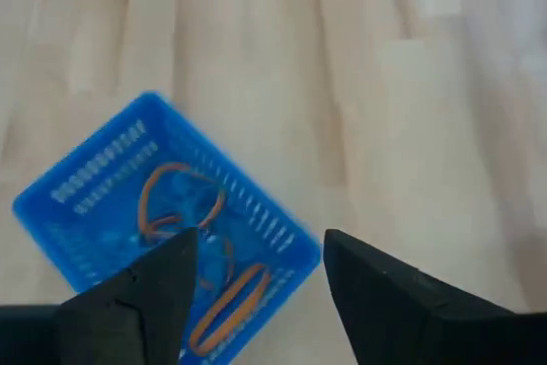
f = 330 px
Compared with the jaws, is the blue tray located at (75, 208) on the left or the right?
In the photo, the blue tray is found to the left of the gripper.
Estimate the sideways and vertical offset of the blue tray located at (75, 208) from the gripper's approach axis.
Aligning the claw with the blue tray located at (75, 208) in the gripper's own frame takes 12.5cm to the left and 4.2cm down.
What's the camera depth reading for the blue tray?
From where the picture was taken, the blue tray is about 23.1cm away.
